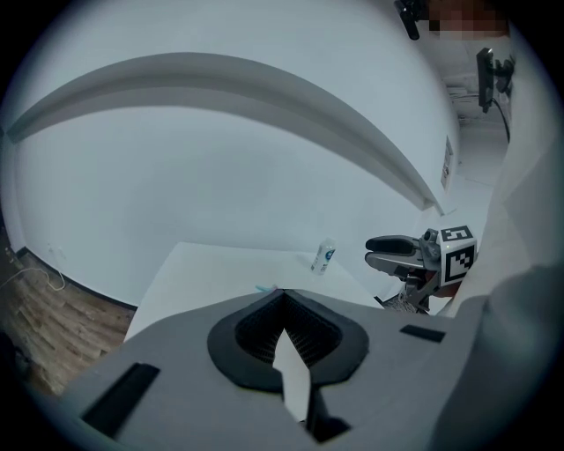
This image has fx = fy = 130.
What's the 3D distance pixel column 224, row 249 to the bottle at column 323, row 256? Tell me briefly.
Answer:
roughly 17.4 inches
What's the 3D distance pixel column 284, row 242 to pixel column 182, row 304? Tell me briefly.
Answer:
roughly 21.5 inches
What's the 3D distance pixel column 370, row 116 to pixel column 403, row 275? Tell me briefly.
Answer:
roughly 27.1 inches
